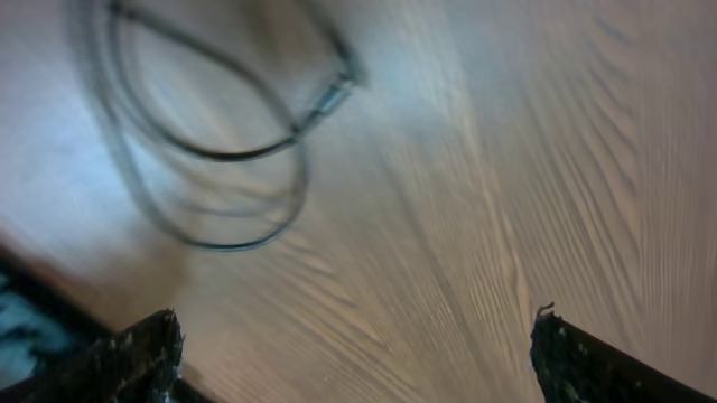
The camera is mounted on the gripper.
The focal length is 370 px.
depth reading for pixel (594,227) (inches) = 13.7
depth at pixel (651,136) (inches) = 11.8
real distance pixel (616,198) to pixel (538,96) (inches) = 5.6
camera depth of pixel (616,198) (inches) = 13.0
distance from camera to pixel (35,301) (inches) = 11.0
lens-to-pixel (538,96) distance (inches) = 10.6
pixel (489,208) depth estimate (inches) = 12.5
